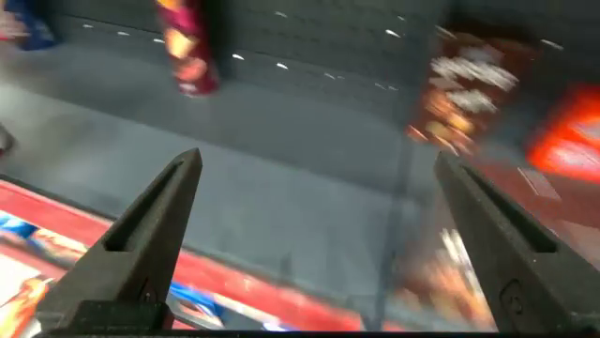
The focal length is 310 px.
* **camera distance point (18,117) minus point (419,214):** 7.4 cm
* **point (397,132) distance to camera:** 45.0 cm
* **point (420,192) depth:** 37.6 cm
